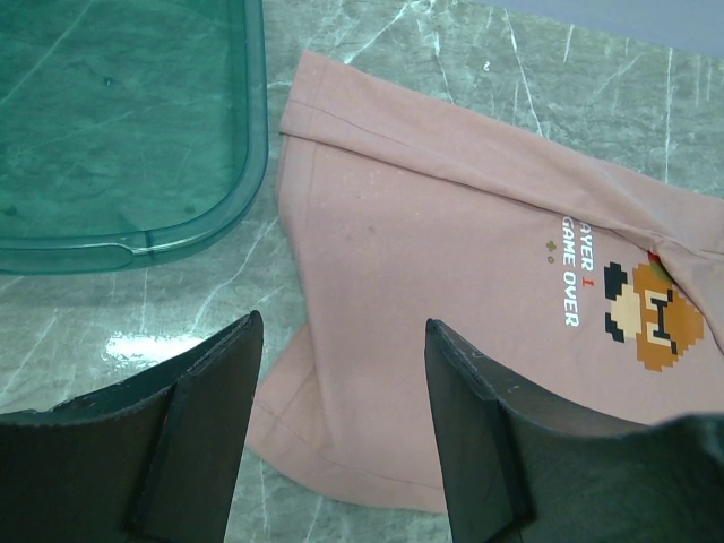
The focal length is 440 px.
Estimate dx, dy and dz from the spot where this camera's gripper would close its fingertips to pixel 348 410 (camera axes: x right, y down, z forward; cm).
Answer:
(-0.3, 8.9, 19.9)

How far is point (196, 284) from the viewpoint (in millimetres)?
348

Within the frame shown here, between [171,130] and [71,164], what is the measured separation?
8.2 cm

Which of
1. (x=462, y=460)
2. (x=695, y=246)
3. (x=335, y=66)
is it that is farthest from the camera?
(x=695, y=246)

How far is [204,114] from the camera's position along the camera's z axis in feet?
1.276

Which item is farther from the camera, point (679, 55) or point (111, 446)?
point (679, 55)

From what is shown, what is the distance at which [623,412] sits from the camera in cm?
40.6

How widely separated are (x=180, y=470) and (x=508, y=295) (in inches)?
14.54

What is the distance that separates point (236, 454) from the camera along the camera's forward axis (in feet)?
0.398

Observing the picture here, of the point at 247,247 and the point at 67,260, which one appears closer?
the point at 67,260

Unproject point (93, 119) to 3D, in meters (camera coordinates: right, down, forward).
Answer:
(-0.222, -0.129, 0.364)

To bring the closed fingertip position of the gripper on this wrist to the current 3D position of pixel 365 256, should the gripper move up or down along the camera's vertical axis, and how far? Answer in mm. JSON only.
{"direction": "up", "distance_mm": 34}

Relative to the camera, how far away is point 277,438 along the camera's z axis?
0.329m

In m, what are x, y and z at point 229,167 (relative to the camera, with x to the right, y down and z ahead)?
(-0.113, -0.092, 0.381)

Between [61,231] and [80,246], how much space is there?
0.338 ft

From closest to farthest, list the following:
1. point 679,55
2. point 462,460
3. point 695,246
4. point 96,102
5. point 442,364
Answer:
1. point 462,460
2. point 442,364
3. point 96,102
4. point 695,246
5. point 679,55

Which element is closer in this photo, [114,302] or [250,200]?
[250,200]

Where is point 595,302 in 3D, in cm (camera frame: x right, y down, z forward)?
(23.1, 2.8, 43.2)

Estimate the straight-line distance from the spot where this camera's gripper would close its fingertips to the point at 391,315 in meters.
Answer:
0.232

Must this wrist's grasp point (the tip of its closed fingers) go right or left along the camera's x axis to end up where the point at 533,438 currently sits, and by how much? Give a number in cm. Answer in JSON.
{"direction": "right", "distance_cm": 2.8}

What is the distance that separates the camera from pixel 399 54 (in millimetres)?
461

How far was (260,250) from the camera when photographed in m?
0.368

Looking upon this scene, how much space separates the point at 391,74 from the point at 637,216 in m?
0.303

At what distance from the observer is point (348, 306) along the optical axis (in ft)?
1.216

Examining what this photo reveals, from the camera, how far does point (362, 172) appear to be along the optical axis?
1.345 ft

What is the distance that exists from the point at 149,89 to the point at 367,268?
0.245 meters

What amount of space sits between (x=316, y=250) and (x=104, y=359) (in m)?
0.179
